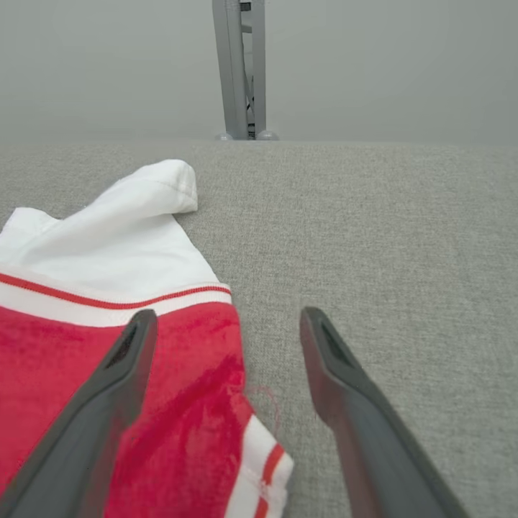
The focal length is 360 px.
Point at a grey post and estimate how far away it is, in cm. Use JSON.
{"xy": [239, 71], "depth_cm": 52.2}
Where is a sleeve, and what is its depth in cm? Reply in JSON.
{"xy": [109, 230], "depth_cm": 18.9}
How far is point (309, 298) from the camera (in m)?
0.17
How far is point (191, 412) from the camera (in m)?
0.13
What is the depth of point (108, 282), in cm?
17.4
